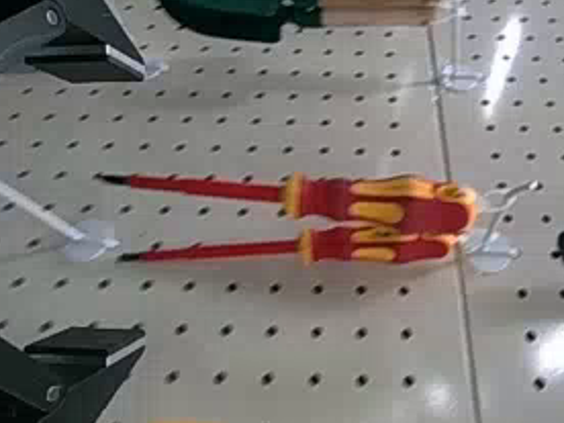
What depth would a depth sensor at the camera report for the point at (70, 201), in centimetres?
Roughly 36.5 centimetres
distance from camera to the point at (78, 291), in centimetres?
Roughly 32.3 centimetres
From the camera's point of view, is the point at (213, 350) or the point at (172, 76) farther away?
The point at (172, 76)
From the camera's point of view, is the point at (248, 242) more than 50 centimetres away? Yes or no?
No
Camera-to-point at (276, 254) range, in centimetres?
Roughly 32.1 centimetres
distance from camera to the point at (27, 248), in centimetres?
Roughly 34.3 centimetres
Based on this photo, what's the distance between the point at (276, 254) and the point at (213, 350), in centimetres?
Roughly 7.6 centimetres
